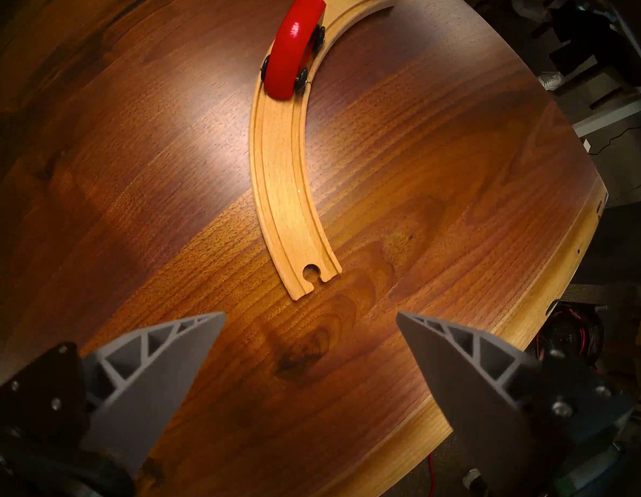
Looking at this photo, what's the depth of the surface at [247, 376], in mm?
Somewhere near 180 mm.
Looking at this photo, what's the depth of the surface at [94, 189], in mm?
Somewhere near 168 mm.
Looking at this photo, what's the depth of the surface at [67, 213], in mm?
Somewhere near 163 mm.
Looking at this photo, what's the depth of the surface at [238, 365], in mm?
Somewhere near 179 mm.
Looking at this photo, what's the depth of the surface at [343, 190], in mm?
Somewhere near 198 mm.
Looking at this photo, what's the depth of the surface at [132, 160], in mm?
Somewhere near 173 mm.
